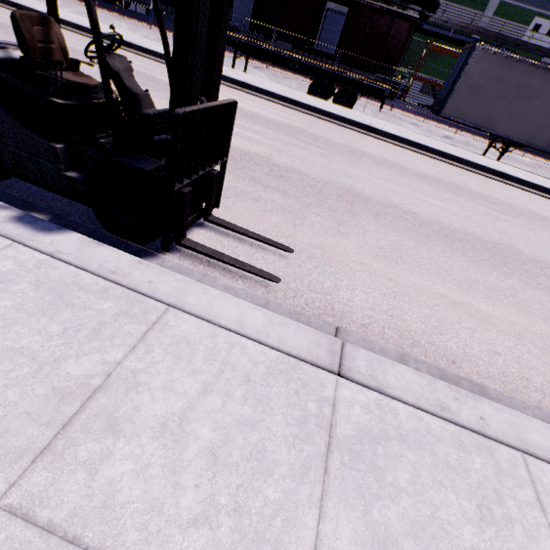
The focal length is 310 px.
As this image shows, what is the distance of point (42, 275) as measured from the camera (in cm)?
209

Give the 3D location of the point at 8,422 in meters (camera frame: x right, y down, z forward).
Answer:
(-1.21, 0.67, 1.40)

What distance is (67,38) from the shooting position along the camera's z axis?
1076 cm

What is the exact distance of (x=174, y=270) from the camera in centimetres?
280

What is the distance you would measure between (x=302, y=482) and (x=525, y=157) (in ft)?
81.0

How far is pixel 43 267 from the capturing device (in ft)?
7.07

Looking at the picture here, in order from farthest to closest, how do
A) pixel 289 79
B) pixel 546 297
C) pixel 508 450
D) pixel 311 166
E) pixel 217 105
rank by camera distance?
pixel 289 79, pixel 311 166, pixel 546 297, pixel 217 105, pixel 508 450

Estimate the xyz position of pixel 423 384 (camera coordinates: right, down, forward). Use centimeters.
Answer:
(105, 77, 223)

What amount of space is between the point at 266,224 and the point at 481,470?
10.4 ft

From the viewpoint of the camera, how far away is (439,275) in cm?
427

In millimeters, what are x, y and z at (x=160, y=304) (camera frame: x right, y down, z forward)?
(-803, 205, 2182)

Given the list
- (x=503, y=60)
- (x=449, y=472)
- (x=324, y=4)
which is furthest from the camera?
(x=324, y=4)

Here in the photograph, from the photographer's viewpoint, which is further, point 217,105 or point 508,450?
point 217,105

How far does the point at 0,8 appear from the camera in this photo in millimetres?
12037

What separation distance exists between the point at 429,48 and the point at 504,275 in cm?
2965

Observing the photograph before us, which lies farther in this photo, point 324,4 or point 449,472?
point 324,4

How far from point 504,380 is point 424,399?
140cm

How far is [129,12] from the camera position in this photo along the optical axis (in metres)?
24.7

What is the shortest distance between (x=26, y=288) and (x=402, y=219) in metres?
5.39

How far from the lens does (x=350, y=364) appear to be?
2189 millimetres

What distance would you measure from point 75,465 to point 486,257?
5931 millimetres

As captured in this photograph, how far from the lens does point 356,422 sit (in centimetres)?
188

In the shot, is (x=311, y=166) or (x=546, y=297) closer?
(x=546, y=297)
